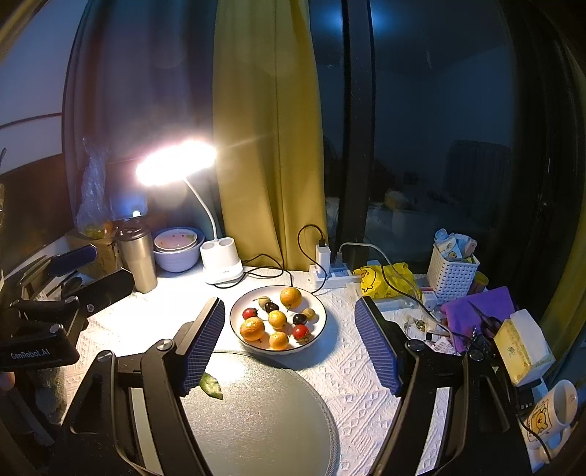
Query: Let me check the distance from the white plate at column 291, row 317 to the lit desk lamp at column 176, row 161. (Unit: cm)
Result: 36 centimeters
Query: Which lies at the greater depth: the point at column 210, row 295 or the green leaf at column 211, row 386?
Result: The point at column 210, row 295
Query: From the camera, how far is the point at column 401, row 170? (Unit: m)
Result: 0.51 meters
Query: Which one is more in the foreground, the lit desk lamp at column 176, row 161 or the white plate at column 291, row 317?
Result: The lit desk lamp
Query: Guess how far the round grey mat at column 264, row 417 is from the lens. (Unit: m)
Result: 0.23 meters
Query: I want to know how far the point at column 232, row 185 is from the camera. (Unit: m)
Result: 0.50 meters
